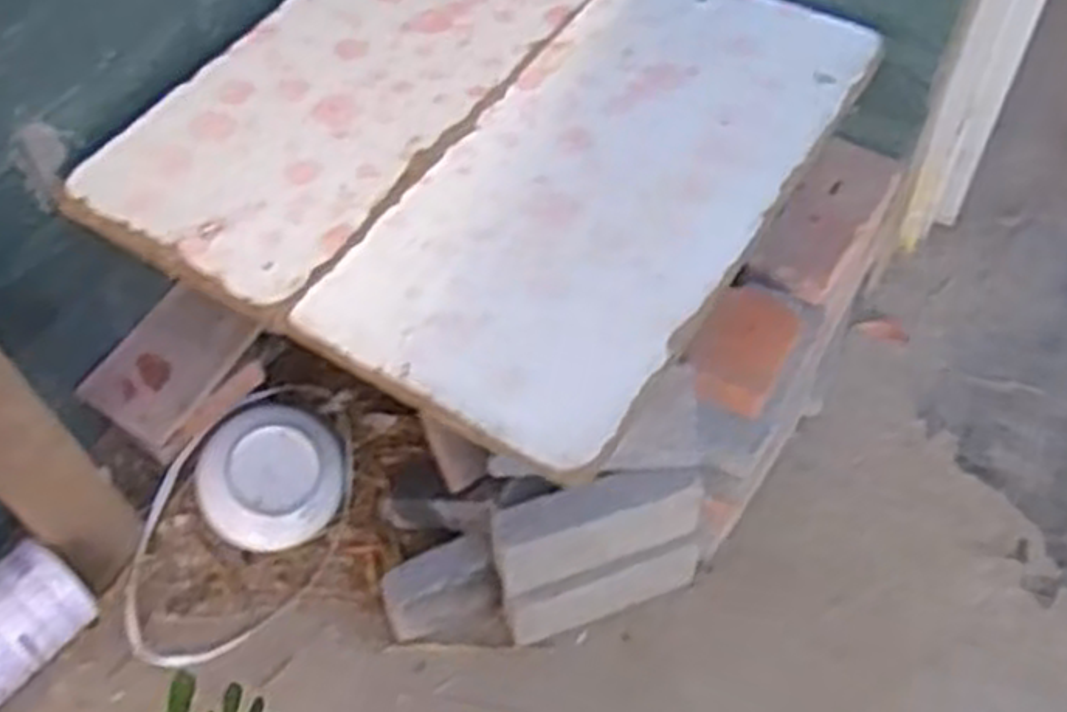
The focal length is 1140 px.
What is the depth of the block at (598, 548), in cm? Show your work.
Opposite edges: (493, 566), (706, 496)
Physical size ≈ 26.0 cm
Size in pixels = √((706 - 493)² + (566 - 496)²) = 224 px
Distance = focal length × physical size / size in pixels = 1140 × 26.0 / 224 = 132.3 cm
